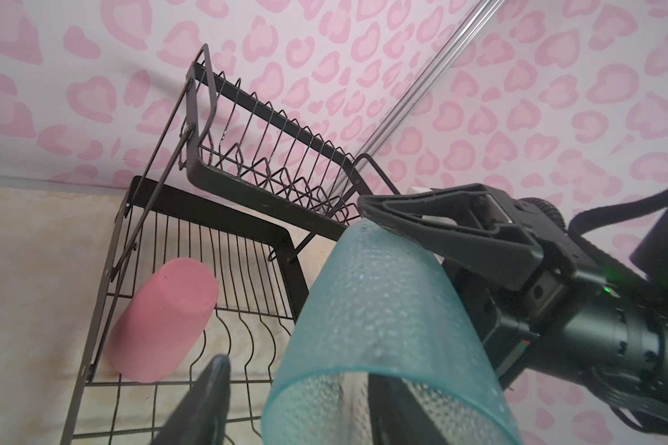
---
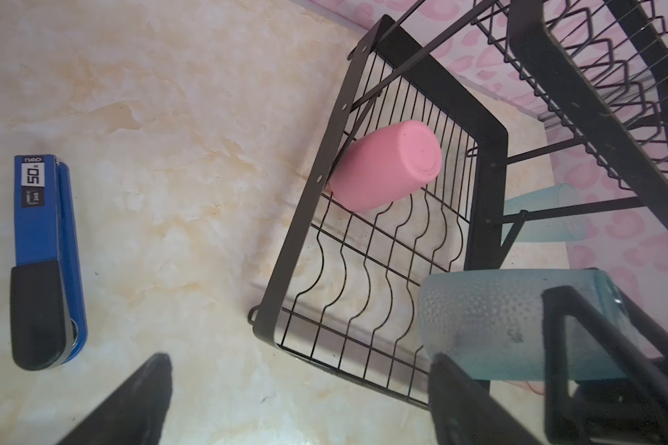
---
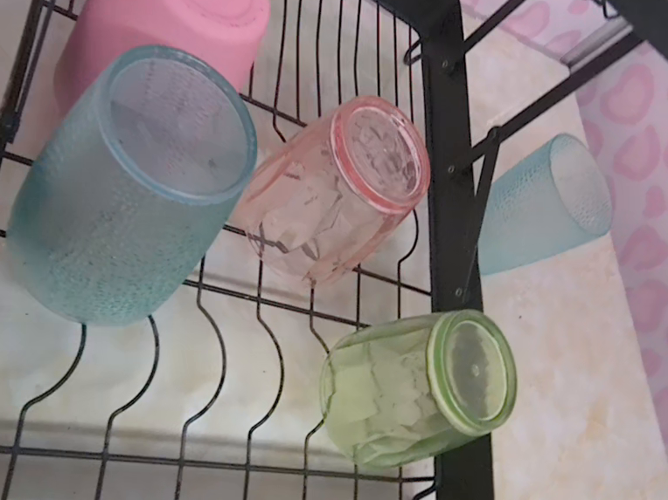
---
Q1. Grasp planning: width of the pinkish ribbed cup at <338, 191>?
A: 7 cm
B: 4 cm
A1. A

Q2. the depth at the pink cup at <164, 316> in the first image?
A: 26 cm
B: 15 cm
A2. A

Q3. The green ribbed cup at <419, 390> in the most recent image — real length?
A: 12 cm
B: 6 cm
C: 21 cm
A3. A

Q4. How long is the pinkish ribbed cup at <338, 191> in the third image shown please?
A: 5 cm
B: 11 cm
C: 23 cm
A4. B

